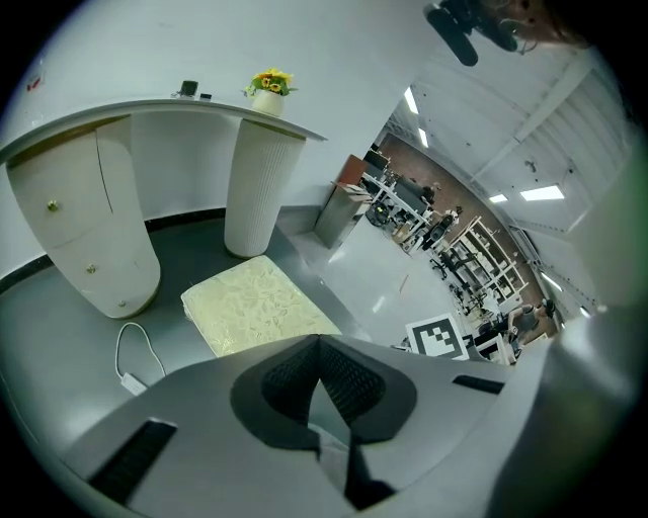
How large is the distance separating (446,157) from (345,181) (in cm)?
498.8

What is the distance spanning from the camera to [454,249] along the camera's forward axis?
146.40 inches

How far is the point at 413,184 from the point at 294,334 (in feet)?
11.683

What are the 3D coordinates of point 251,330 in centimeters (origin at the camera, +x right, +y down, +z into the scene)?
(-14.9, 15.6, 29.0)

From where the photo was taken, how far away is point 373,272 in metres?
1.982

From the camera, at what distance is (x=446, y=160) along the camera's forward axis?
3750 millimetres

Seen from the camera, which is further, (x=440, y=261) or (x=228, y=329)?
(x=440, y=261)

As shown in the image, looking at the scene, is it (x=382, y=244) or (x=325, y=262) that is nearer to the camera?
(x=325, y=262)

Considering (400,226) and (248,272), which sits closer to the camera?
(248,272)

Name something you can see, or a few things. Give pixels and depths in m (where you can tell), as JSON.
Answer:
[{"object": "stool", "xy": [257, 310], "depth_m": 0.322}, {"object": "flower pot", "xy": [268, 89]}]

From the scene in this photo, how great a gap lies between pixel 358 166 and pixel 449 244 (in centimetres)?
486.9

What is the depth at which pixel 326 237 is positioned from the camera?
5.950ft

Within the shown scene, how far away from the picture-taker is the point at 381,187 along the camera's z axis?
3.183 meters

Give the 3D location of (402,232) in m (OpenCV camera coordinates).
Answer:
(1.725, -0.538, 3.030)

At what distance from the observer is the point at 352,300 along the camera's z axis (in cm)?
148.3

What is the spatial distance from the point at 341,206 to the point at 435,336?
5.096 ft

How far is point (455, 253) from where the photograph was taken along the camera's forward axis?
11.833 ft

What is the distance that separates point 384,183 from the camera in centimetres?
322.3
